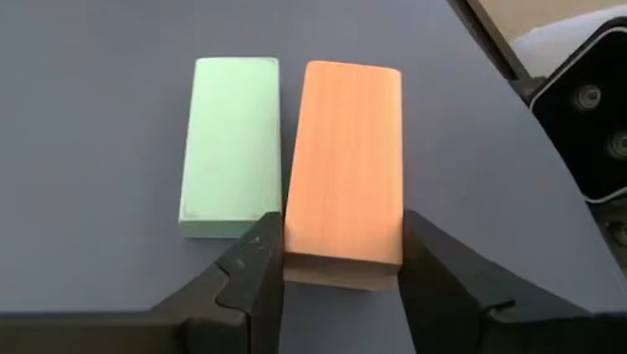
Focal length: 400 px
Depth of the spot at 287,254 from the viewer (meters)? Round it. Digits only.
0.10
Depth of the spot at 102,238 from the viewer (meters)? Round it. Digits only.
0.11
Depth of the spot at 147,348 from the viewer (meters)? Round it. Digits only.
0.04
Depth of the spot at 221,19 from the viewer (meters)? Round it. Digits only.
0.15
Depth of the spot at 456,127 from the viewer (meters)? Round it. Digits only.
0.14
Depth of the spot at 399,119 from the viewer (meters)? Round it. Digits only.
0.11
